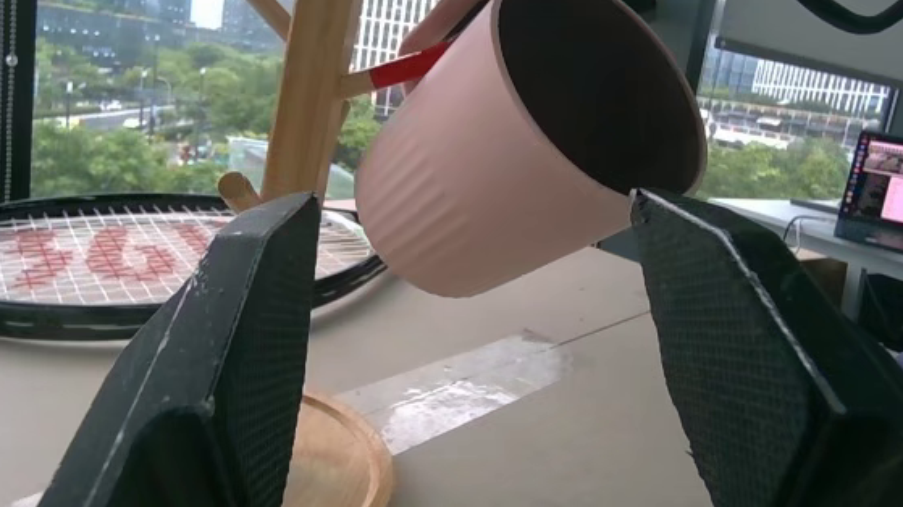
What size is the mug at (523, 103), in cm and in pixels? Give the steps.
Real span ≈ 10.6 cm
Endpoints: (357, 200), (651, 30)
Span in pixels = √((651 − 357)² + (200 − 30)²) = 340 px
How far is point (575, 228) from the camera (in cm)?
16.8
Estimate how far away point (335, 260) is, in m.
0.51
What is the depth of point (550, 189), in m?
0.16
